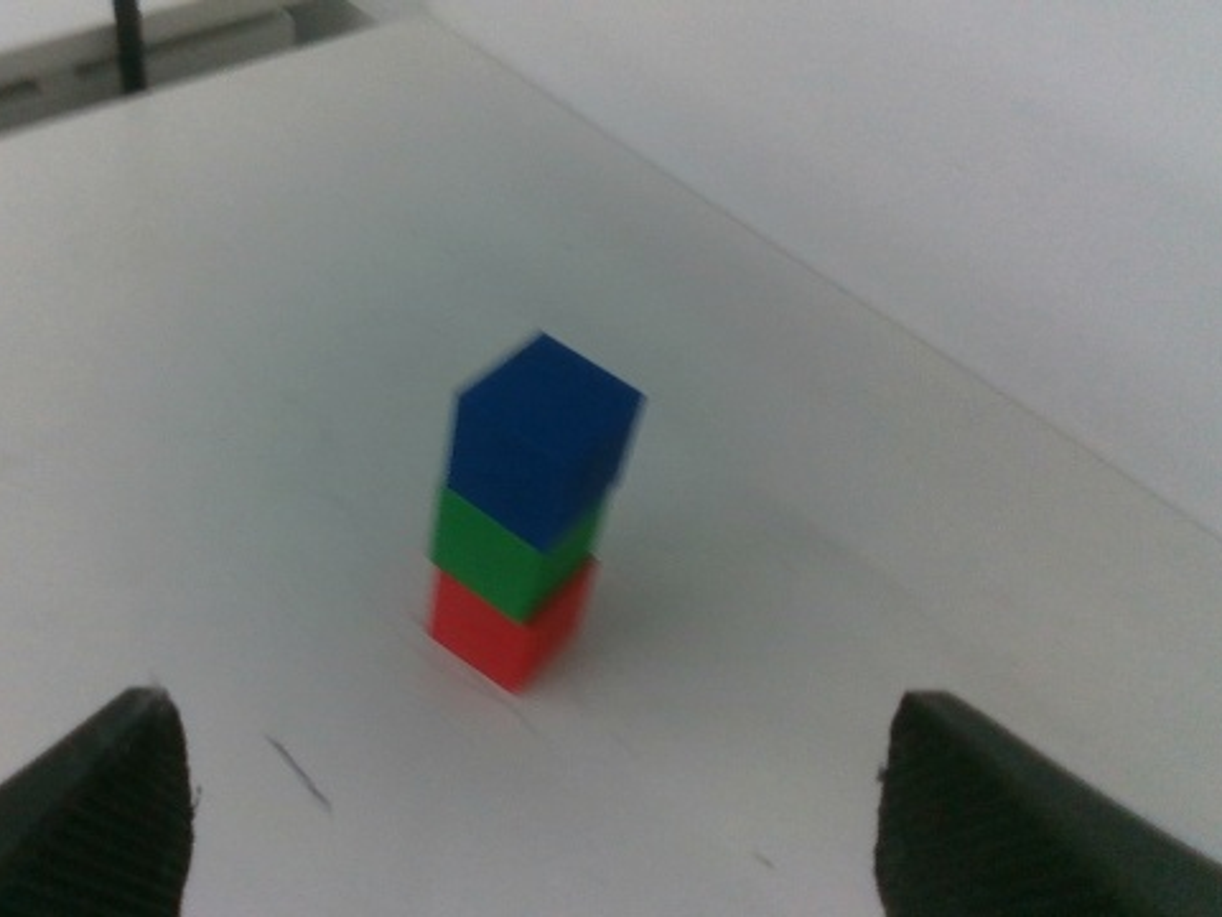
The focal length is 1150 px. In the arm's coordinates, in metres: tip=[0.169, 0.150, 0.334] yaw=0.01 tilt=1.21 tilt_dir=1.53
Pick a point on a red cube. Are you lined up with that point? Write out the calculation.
Red cube: at (507, 648)
Where the gripper would land if it went straight down: below the picture
Gap right in the picture ≈ 0.038 m
Gap up in the picture ≈ 0.242 m
Picture right, in the arm's axes = (cos(yaw), sin(yaw)) = (cos(0.01), sin(0.01)) = (1.000, 0.010)
Picture up, in the arm's axes = (-sin(yaw), cos(yaw)) = (-0.010, 1.000)
Move = gap right · picture right + gap up · picture up = 0.038 · (1.000, 0.010) + 0.242 · (-0.010, 1.000) = (0.036, 0.242) m
Target = tip + move = (0.169, 0.150) + (0.036, 0.242) = (0.205, 0.392) m
Length of the move = √(0.036² + 0.242²) = 0.245 m
Lined up (within 0.02 m)? 0.245 ≥ 0.02, so no
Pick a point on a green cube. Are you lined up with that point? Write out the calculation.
Green cube: at (512, 574)
Where the gripper would land if it went straight down: below the picture
Gap right in the picture ≈ 0.034 m
Gap up in the picture ≈ 0.241 m
Picture right, in the arm's axes = (cos(yaw), sin(yaw)) = (cos(0.01), sin(0.01)) = (1.000, 0.010)
Picture up, in the arm's axes = (-sin(yaw), cos(yaw)) = (-0.010, 1.000)
Move = gap right · picture right + gap up · picture up = 0.034 · (1.000, 0.010) + 0.241 · (-0.010, 1.000) = (0.032, 0.241) m
Target = tip + move = (0.169, 0.150) + (0.032, 0.241) = (0.201, 0.391) m
Length of the move = √(0.032² + 0.241²) = 0.243 m
Lined up (within 0.02 m)? 0.243 ≥ 0.02, so no
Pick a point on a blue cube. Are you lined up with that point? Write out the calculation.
Blue cube: at (546, 416)
Where the gripper would land if it went straight down: below the picture
Gap right in the picture ≈ 0.037 m
Gap up in the picture ≈ 0.254 m
Picture right, in the arm's axes = (cos(yaw), sin(yaw)) = (cos(0.01), sin(0.01)) = (1.000, 0.010)
Picture up, in the arm's axes = (-sin(yaw), cos(yaw)) = (-0.010, 1.000)
Move = gap right · picture right + gap up · picture up = 0.037 · (1.000, 0.010) + 0.254 · (-0.010, 1.000) = (0.034, 0.254) m
Target = tip + move = (0.169, 0.150) + (0.034, 0.254) = (0.203, 0.404) m
Length of the move = √(0.034² + 0.254²) = 0.256 m
Lined up (within 0.02 m)? 0.256 ≥ 0.02, so no
